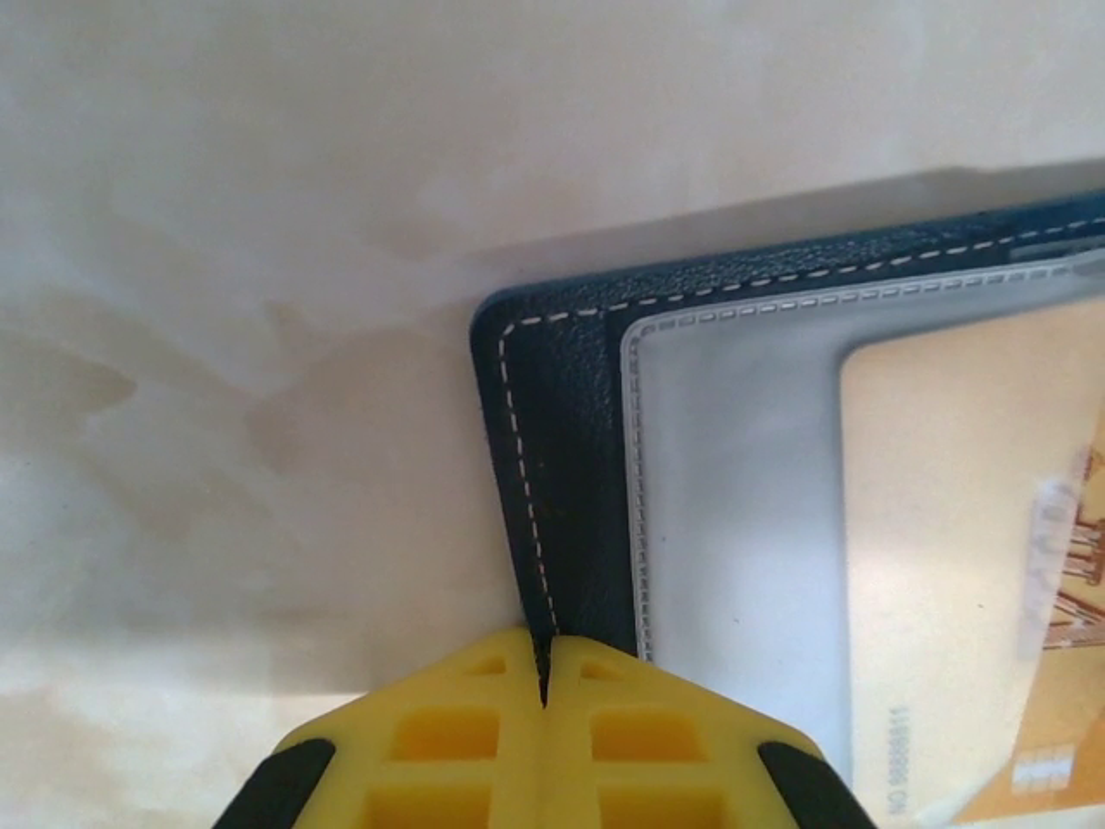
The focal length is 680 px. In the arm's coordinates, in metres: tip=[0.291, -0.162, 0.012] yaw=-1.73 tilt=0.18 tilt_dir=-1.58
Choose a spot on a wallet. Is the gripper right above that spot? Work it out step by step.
Wallet: pixel (796, 470)
Going straight down, the gripper lands at: (544, 659)
Offset right in the image ≈ 0.032 m
Offset up in the image ≈ 0.028 m
Image right, in the arm's axes = (cos(yaw), sin(yaw)) = (cos(-1.73), sin(-1.73)) = (-0.159, -0.987)
Image up, in the arm's axes = (-sin(yaw), cos(yaw)) = (0.987, -0.159)
Move = offset right * image right + offset up * image up = 0.032 * (-0.159, -0.987) + 0.028 * (0.987, -0.159) = (0.023, -0.036) m
Goal = tip + move = (0.291, -0.162) + (0.023, -0.036) = (0.314, -0.198) m
Length of the move = sqrt(0.023^2 + (-0.036)^2) = 0.043 m
Lined up (within 0.02 m)? 0.043 >= 0.02, so no
